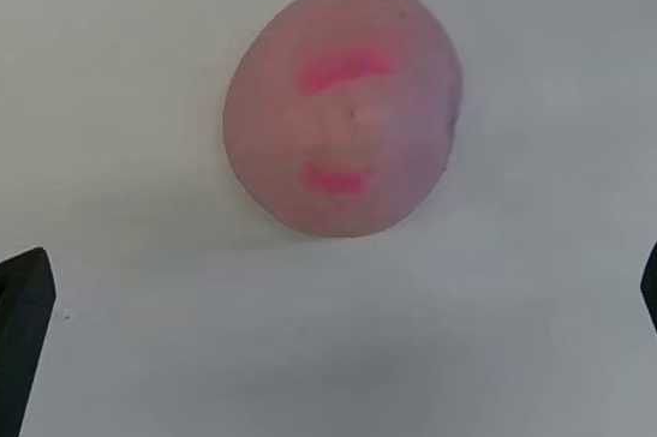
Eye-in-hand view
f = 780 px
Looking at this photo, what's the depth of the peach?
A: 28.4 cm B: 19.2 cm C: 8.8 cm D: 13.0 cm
B
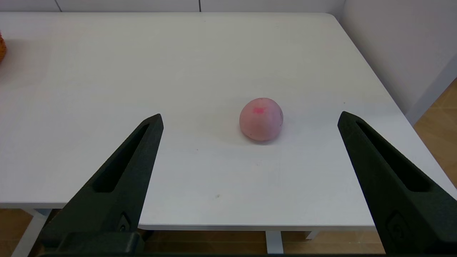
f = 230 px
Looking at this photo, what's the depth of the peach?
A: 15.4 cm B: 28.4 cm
B
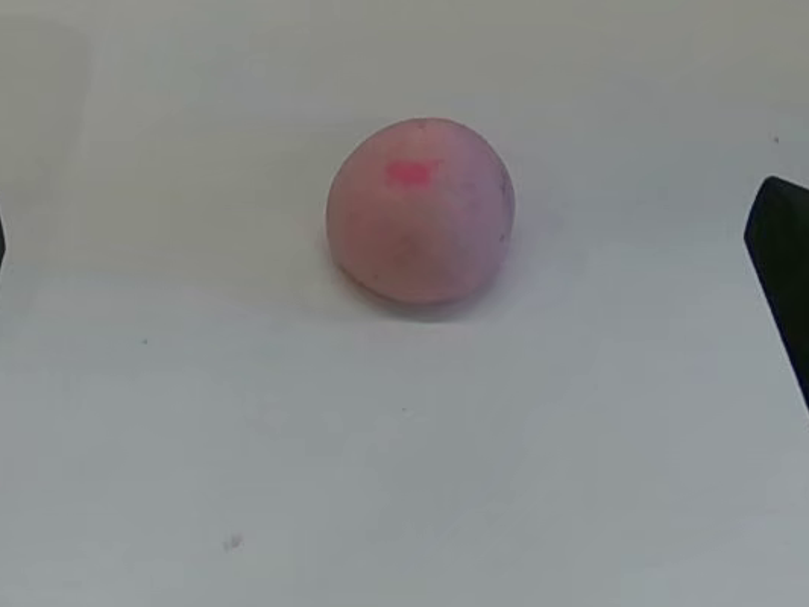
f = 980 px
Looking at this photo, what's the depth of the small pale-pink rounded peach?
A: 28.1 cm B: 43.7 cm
A
